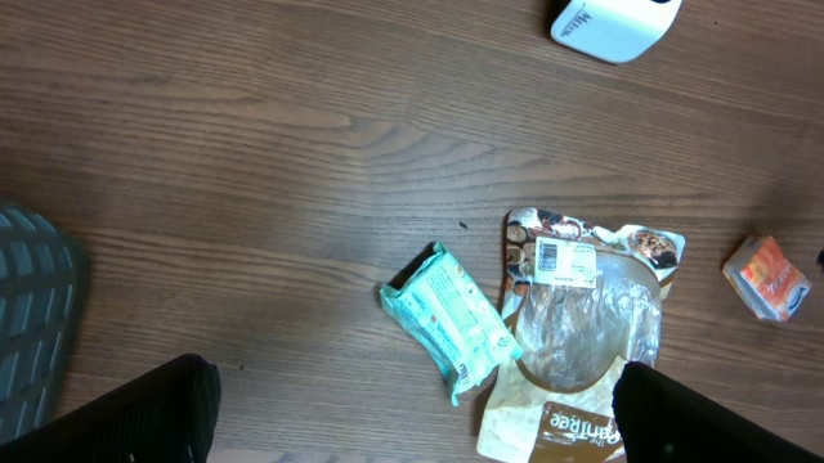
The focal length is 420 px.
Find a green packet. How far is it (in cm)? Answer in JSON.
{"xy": [433, 300], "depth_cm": 33.6}
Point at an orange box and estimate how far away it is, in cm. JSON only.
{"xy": [770, 284], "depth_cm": 40.8}
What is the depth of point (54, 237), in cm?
26.5
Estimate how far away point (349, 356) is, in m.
0.35
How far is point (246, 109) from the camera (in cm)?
33.9
